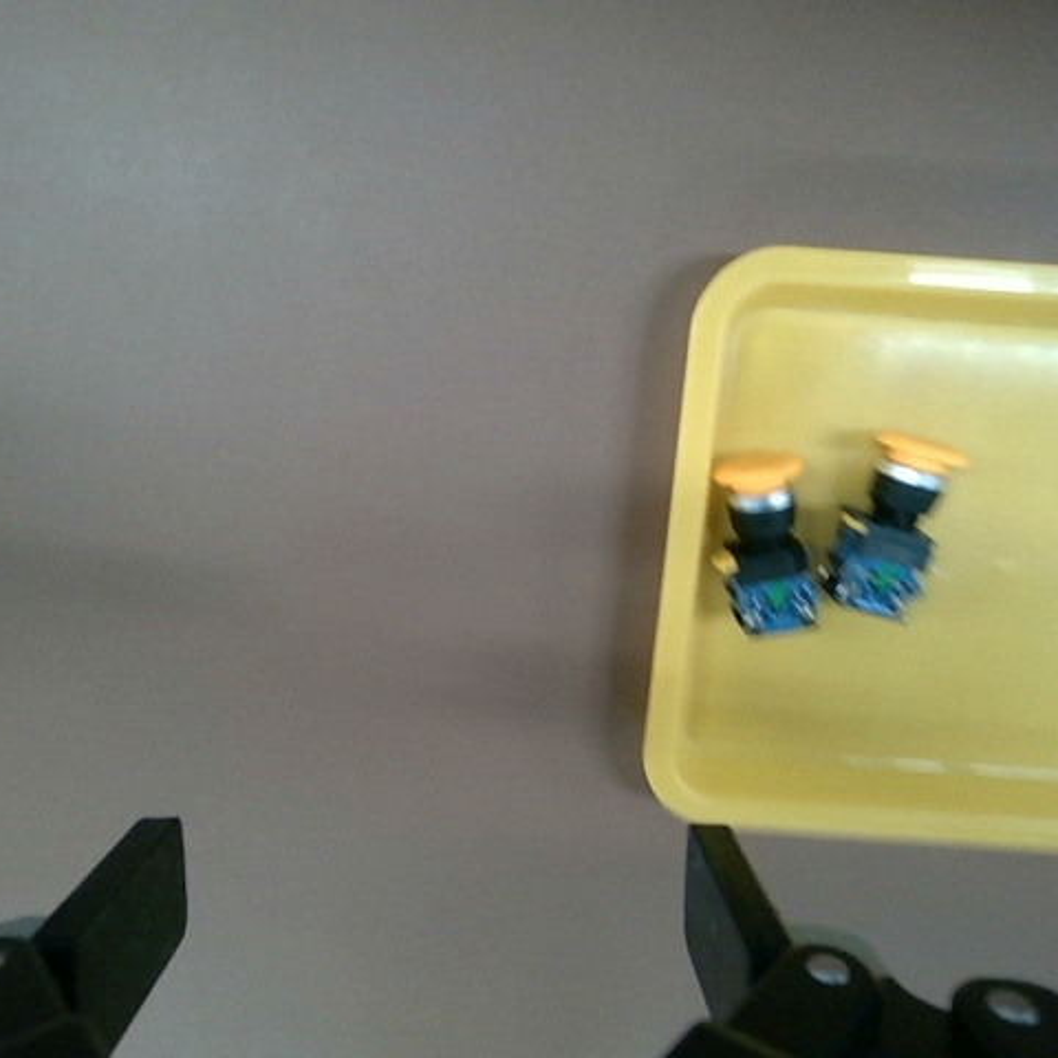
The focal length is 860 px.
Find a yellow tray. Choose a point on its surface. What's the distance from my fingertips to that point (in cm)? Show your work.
Where the fingertips would meet: pixel (443, 843), depth ~ 16.4 cm
Yellow tray: pixel (1026, 717), depth ~ 42.1 cm
Ahead = object depth - fingertip depth = 42.1 - 16.4 = 25.7 cm
Right of the fingertips ~ 27.3 cm
Down from the fingertips ~ 3.2 cm
Straight-line distance = sqrt(ahead**2 + right**2 + down**2) = sqrt(25.7**2 + 27.3**2 + 3.2**2) = 37.6 cm
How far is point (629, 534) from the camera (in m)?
0.405
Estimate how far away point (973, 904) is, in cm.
44.2
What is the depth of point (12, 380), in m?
0.397
